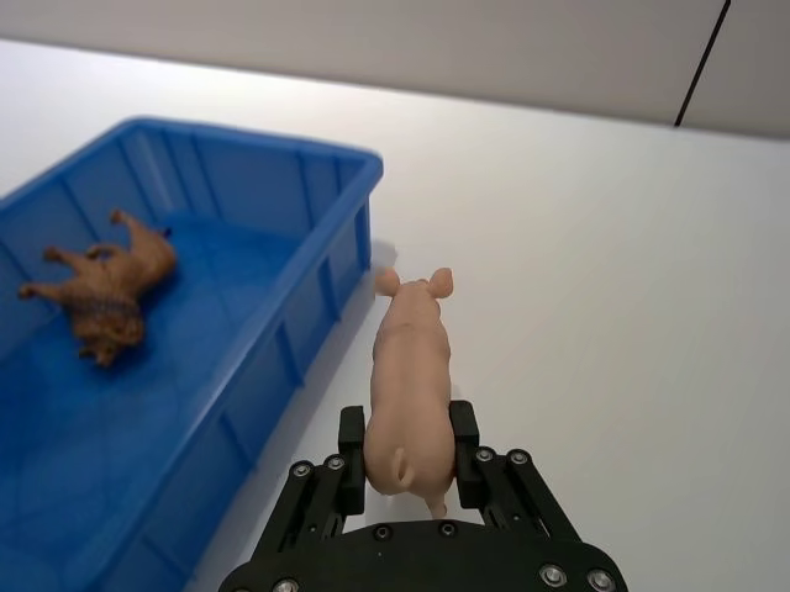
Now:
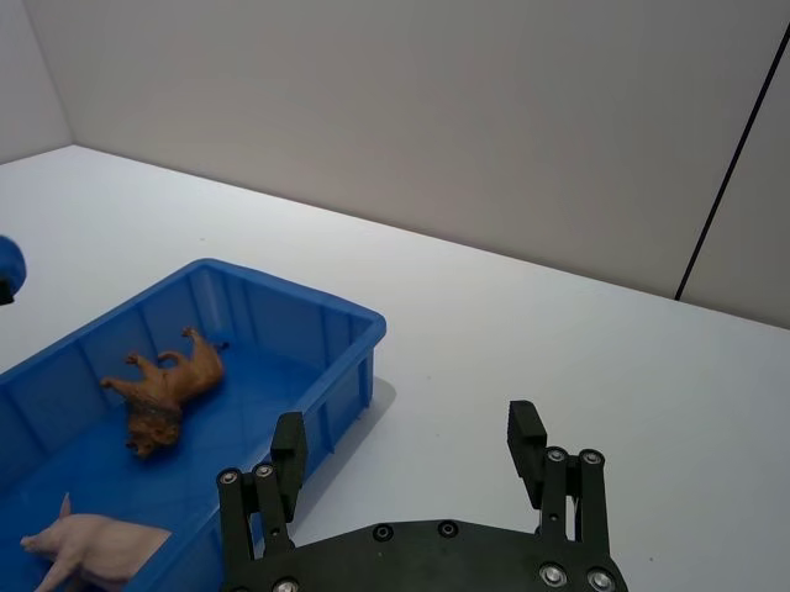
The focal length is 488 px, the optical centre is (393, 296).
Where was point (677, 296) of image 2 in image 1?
[676, 122]
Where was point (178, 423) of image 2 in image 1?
[139, 317]
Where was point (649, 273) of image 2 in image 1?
[648, 99]
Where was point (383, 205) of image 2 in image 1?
[335, 59]
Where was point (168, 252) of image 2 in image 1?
[82, 138]
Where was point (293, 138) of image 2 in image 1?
out of view
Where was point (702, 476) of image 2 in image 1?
[746, 292]
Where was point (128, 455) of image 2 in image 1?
[86, 365]
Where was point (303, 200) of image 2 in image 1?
[237, 67]
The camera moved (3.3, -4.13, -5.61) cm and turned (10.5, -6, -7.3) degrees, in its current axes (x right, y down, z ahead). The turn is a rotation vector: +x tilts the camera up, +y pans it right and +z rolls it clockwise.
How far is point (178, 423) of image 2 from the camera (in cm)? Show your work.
Same point in image 1: (139, 317)
Lens distortion: small
Without the rotation = (139, 317) rotated by (-10.5, 6, 7.3) degrees = (191, 376)
Shift in y = 376 - 423 = -47 px
Pixels from centre = 376 - 296 = 80 px
Depth = (focal length * move down - pixels from centre * move ahead) / shift = (488 * (-4.13) - 80 * (-5.61)) / (-47) = (-2015.44 - (-448.8)) / (-47) = -1566.64 / (-47) = 33.3 cm
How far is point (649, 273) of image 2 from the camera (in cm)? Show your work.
Same point in image 1: (648, 99)
Lens distortion: small
Without the rotation = (648, 99) rotated by (-10.5, 6, 7.3) degrees = (720, 225)
Shift in x = 720 - 649 = 71 px
Pixels from centre = 720 - 393 = 327 px
Depth = (focal length * move right - pixels from centre * move ahead) / shift = (488 * 3.3 - 327 * (-5.61)) / 71 = (1610.4 - (-1834.47)) / 71 = 3444.87 / 71 = 48.5 cm
